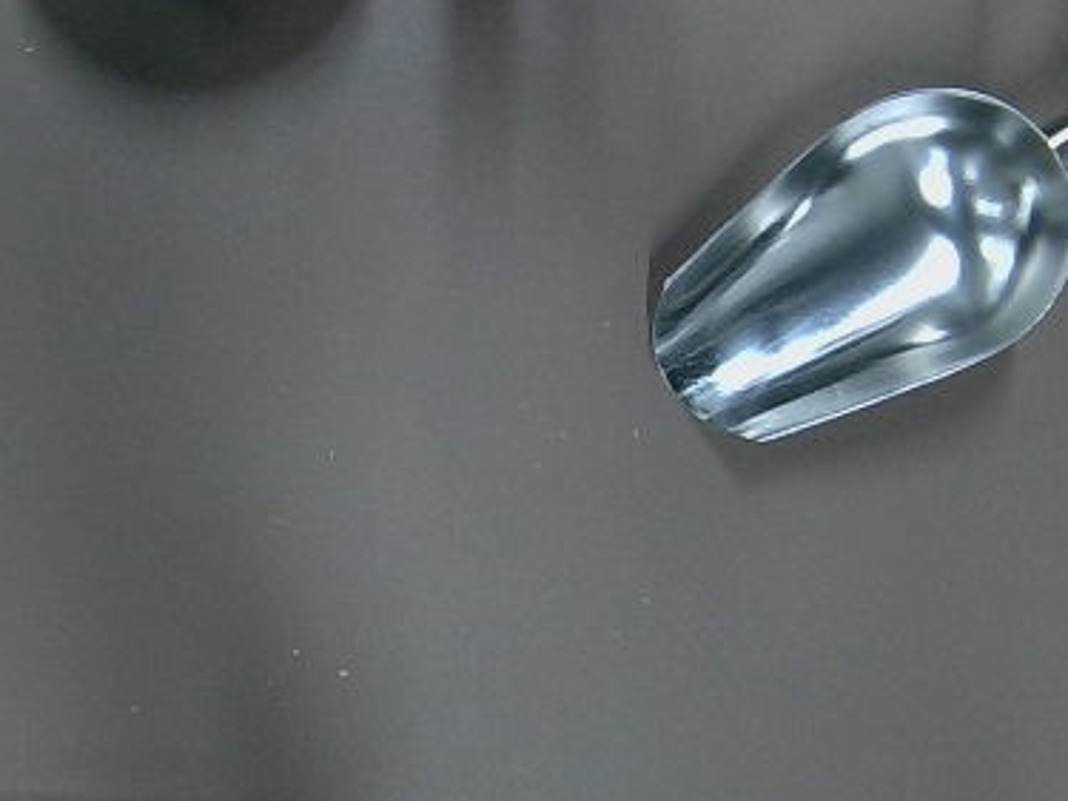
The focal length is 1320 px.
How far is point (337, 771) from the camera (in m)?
0.497
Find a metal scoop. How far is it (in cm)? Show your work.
Position in the image: (915, 240)
Edges: (940, 90), (1033, 323)
Size in pixels = √((1033 − 940)² + (323 − 90)²) = 251 px
True size ≈ 8.8 cm
Distance = focal length × true size / size in pixels = 1320 × 8.8 / 251 = 46.3 cm
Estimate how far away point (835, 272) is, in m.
0.477
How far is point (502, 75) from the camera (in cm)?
49.7
